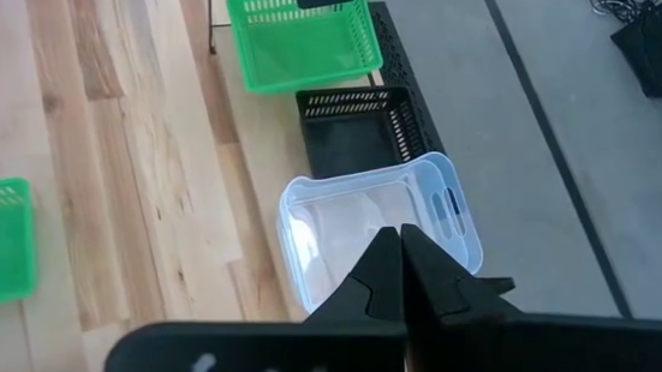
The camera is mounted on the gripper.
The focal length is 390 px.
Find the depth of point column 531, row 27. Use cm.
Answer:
Approximately 204.4 cm.
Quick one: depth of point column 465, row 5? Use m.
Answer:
Approximately 1.937 m.
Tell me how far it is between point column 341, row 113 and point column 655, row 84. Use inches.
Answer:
Approximately 98.5 in.
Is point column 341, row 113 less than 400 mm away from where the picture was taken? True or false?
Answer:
False.
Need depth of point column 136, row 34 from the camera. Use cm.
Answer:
Approximately 52.3 cm.
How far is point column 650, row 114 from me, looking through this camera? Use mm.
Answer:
Approximately 2137 mm.
